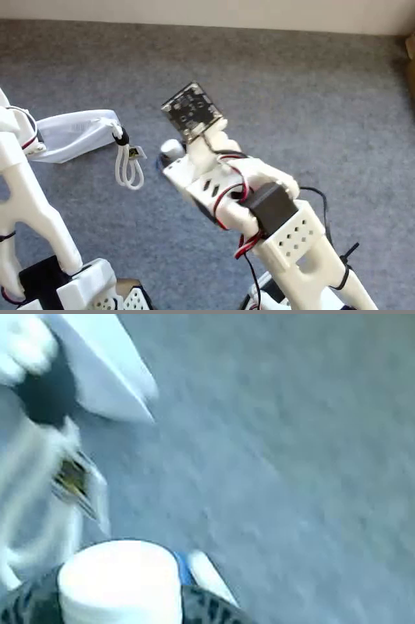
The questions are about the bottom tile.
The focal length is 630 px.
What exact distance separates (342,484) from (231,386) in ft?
0.273

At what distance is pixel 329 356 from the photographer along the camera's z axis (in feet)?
1.264

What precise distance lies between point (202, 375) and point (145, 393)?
0.127 feet

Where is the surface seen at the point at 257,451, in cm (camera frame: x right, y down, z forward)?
(2.7, -1.0, 35.0)

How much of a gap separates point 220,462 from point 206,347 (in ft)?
0.252

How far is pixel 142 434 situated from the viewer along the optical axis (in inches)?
13.58

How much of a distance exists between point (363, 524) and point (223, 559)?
0.256ft

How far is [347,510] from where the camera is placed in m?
0.340

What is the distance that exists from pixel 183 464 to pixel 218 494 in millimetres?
25

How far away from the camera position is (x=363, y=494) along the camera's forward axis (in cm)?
34.6

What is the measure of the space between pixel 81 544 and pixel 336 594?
0.425 ft

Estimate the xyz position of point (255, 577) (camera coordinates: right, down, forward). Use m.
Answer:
(0.024, 0.054, 0.316)

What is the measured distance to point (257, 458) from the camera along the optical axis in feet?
1.141

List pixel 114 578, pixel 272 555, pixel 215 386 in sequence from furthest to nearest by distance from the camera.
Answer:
pixel 215 386
pixel 272 555
pixel 114 578

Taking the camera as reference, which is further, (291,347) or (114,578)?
(291,347)

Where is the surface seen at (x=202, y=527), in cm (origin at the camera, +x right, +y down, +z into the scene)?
(-0.3, 3.0, 32.5)

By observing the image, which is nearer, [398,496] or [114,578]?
[114,578]

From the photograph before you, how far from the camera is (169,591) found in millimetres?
112

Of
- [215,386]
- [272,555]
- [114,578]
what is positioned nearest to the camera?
[114,578]

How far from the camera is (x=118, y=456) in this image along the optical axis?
33.7 cm

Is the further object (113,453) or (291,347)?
(291,347)

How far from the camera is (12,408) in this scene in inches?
13.46

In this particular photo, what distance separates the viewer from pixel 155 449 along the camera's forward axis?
1.122 ft
